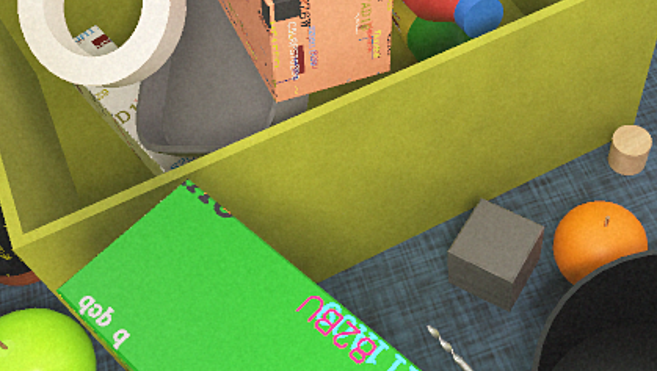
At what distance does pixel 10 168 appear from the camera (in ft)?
1.532

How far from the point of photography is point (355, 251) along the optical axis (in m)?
0.570

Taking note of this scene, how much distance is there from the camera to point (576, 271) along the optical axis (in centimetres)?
51.8

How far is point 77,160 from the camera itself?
2.188ft

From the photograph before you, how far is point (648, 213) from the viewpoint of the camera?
573mm

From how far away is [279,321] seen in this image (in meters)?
0.241

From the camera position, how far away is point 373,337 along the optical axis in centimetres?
23.4
